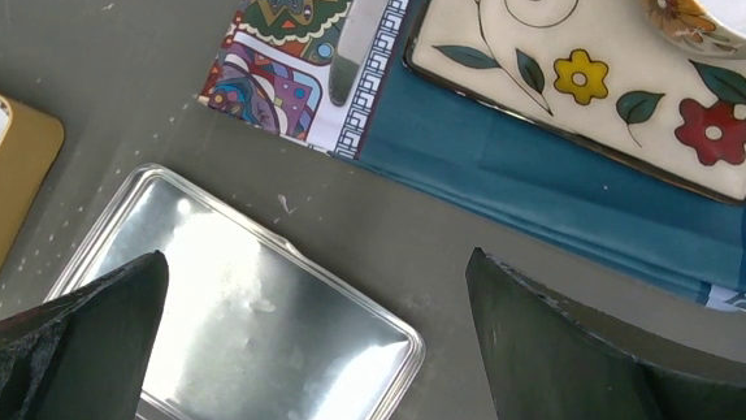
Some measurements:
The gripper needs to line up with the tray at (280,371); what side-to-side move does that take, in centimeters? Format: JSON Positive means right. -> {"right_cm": -2.4}
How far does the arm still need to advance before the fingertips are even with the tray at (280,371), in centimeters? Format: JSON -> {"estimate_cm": 2.9}
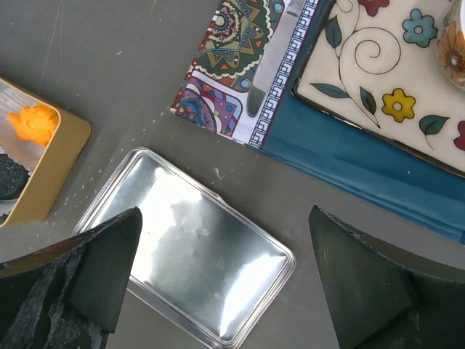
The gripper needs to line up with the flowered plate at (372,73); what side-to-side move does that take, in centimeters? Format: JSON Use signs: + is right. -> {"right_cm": 14.0}
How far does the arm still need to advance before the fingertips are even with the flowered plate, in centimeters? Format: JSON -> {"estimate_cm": 17.3}
